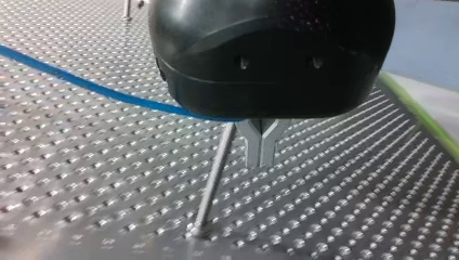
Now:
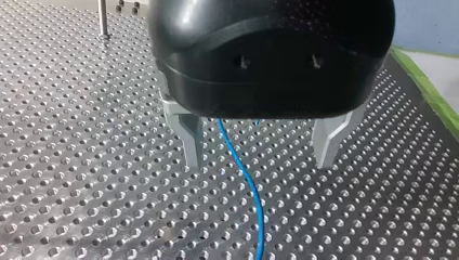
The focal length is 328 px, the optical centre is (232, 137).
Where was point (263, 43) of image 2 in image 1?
on the gripper
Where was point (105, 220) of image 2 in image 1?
[122, 117]
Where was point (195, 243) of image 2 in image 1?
[196, 143]
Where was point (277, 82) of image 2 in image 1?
on the gripper
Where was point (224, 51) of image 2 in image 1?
on the gripper
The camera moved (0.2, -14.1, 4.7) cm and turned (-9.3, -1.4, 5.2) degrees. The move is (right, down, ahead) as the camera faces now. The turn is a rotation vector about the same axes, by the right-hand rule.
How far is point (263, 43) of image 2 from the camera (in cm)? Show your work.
Same point in image 1: it moves with the camera, so can't triangulate
Depth by eye: about 8.2 cm
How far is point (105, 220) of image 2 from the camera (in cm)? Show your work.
Same point in image 1: (122, 117)
Lens distortion: small
Without the rotation = (122, 117) rotated by (9.3, 1.4, -5.2) degrees = (125, 73)
Shift in y = 73 - 220 = -147 px
Pixels from centre = 73 - 137 = -64 px
Depth = (focal length * move down - pixels from centre * move ahead) / shift = (328 * (-14.1) - (-64) * 4.7) / (-147) = (-4624.8 - (-300.8)) / (-147) = -4324 / (-147) = 29.4 cm
